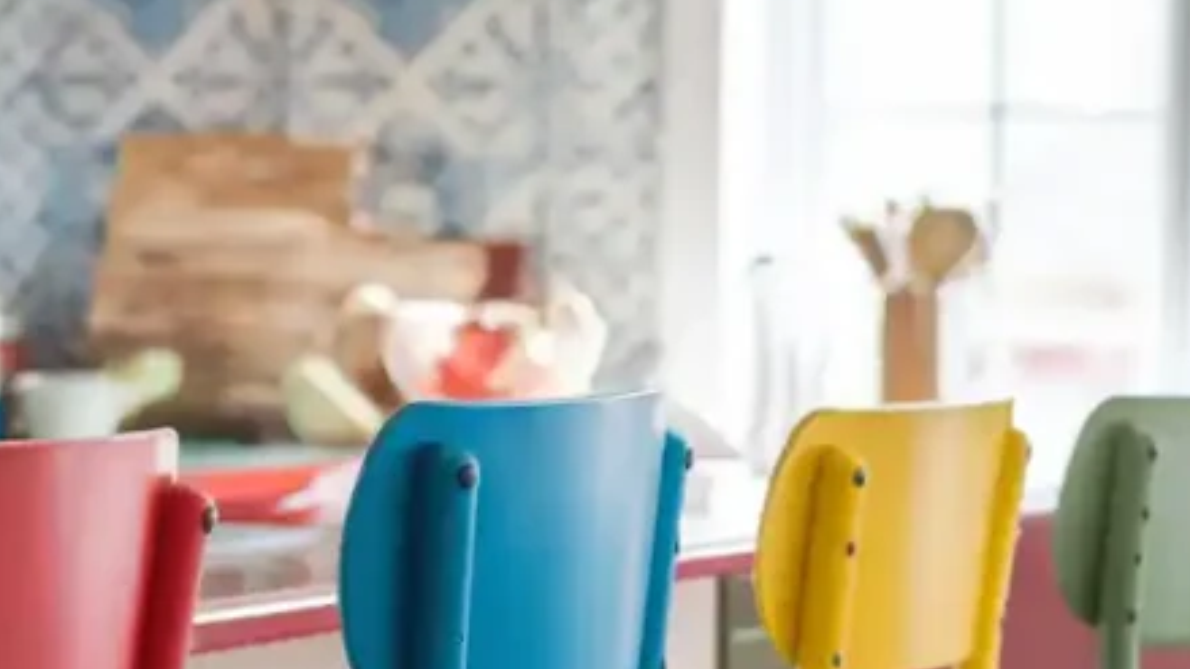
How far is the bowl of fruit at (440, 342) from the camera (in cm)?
509.4
